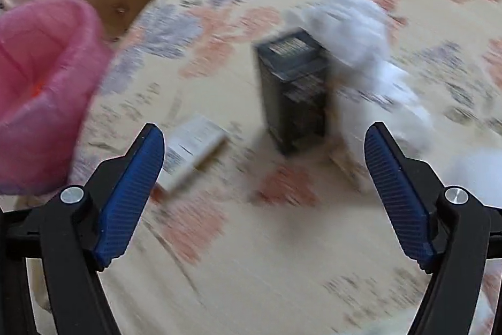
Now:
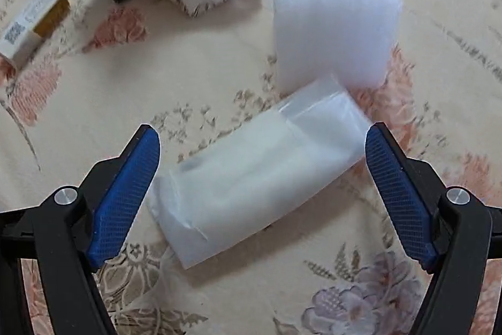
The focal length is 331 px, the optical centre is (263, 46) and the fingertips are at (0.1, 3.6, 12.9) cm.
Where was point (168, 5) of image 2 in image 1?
[336, 172]
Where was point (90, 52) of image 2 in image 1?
[259, 205]
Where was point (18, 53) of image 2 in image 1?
[176, 185]
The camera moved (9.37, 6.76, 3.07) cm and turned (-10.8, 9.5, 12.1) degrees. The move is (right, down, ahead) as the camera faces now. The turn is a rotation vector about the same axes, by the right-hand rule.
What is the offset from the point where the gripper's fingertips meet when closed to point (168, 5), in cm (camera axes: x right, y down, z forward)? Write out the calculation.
Match in image 1: (336, 172)
Lens distortion: too large to triangulate
Estimated depth: about 21.8 cm
Right of the camera: about -6.5 cm
Down from the camera: about -2.8 cm
Offset = (right, down, depth) - fingertips = (-6.5, -2.8, 21.8) - (0.1, 3.6, 12.9) = (-6.6, -6.4, 8.9) cm
Is that point where the fingertips would close? no
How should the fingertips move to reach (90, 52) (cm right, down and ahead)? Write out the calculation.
Match in image 1: (259, 205)
Lens distortion: too large to triangulate
Estimated depth: about 19.7 cm
Right of the camera: about -11.4 cm
Down from the camera: about 0.4 cm
Offset = (right, down, depth) - fingertips = (-11.4, 0.4, 19.7) - (0.1, 3.6, 12.9) = (-11.5, -3.2, 6.8) cm
Is that point where the fingertips would close? no
